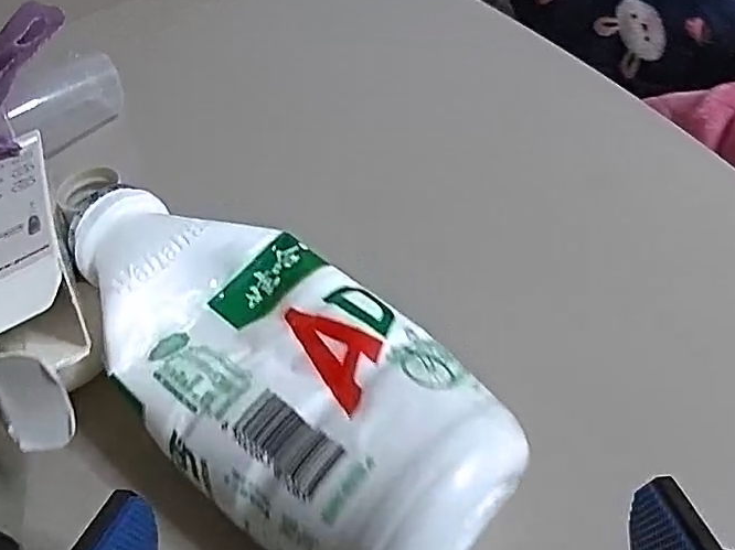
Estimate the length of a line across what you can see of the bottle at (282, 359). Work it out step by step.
Actual size ≈ 6.2 cm
Edges: (185, 473), (352, 279)
Apparent size = sqrt((352 - 185)^2 + (473 - 279)^2) = 256 px
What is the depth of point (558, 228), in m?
0.225
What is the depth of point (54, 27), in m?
0.215
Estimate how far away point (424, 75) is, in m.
0.293
